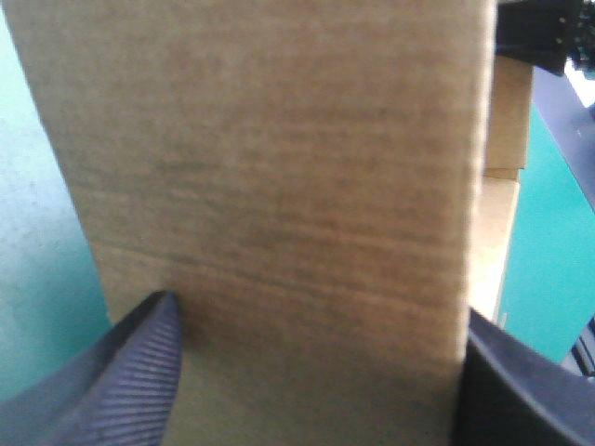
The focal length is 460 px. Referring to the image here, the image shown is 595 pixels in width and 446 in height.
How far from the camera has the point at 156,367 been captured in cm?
10.0

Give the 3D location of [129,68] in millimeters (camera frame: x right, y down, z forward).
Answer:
(-34, -27, 95)

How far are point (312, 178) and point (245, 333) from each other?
4.7cm

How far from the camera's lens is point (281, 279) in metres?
0.099

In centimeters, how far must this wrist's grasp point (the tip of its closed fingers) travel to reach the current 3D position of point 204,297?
2.6

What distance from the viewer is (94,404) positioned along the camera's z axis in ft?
0.235

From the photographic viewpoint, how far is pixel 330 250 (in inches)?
3.51

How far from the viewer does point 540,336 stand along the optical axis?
596 millimetres

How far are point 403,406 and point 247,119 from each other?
0.221ft

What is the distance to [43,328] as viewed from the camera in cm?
31.5

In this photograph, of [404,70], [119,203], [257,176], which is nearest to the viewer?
[404,70]

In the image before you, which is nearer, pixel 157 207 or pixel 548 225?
pixel 157 207

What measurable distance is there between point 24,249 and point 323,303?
29.8cm

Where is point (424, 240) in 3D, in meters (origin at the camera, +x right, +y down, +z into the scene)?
(0.022, 0.007, 0.079)

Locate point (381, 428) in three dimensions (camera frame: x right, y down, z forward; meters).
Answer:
(0.019, 0.051, 0.103)

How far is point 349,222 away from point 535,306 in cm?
62.2

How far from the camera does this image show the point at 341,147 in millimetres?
80

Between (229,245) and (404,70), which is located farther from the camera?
(229,245)

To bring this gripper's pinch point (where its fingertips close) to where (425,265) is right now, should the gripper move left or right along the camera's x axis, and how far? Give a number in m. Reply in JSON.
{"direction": "right", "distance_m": 0.021}

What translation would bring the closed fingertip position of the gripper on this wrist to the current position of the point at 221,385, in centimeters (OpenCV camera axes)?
(-2.1, 1.9, 0.5)

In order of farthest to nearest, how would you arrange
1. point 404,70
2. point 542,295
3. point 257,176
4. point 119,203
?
point 542,295, point 119,203, point 257,176, point 404,70

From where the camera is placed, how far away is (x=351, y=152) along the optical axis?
0.259 feet

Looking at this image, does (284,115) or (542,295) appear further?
(542,295)

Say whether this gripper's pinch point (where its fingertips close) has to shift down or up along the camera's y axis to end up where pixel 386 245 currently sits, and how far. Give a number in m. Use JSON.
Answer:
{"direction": "up", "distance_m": 0.023}

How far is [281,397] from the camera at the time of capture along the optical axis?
0.115m

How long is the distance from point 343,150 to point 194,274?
5.3cm

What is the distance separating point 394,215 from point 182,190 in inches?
1.89
